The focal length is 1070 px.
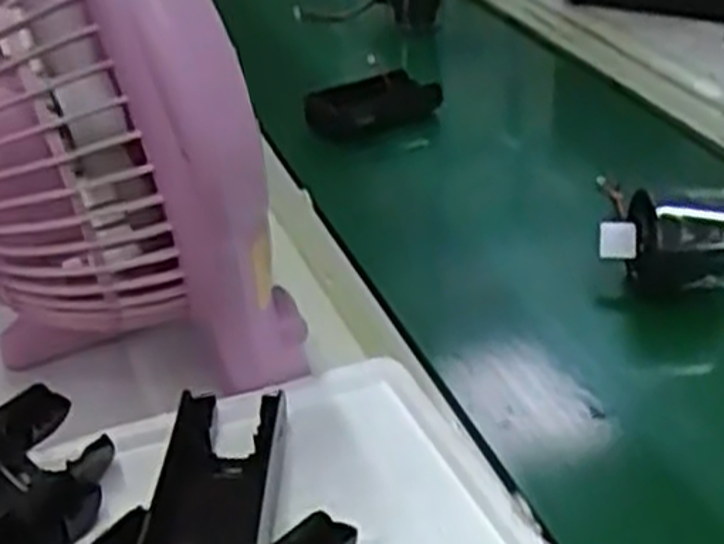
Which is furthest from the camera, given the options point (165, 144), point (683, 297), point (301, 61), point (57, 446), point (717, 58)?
point (301, 61)

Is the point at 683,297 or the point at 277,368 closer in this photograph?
the point at 277,368

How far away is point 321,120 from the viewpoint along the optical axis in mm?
887

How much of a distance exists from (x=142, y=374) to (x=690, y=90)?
1.789ft

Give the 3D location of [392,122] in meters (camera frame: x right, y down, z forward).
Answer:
(0.023, -0.118, 0.864)

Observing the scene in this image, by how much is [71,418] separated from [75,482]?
0.046 metres

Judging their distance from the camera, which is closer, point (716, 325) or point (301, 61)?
point (716, 325)

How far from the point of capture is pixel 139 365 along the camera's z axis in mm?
540

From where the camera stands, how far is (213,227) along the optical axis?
429 millimetres

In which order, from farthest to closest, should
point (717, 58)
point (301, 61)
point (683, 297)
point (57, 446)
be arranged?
point (301, 61), point (717, 58), point (683, 297), point (57, 446)

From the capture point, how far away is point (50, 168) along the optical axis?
1.335ft

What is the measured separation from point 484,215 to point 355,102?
0.778m

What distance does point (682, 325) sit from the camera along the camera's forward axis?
65.4 cm

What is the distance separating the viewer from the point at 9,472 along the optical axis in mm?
439

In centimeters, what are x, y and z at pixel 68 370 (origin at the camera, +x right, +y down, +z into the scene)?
(-14.9, 5.0, 53.5)

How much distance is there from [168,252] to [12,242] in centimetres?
6.3

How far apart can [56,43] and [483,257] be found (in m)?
1.437

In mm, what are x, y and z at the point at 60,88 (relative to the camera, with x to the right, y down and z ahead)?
(-116, -70, 411)

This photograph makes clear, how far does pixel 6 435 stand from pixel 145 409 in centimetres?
6.4

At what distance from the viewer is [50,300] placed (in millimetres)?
466

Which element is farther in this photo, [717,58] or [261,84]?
[261,84]

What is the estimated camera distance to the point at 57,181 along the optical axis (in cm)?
41.1

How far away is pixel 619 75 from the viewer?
3.152 ft
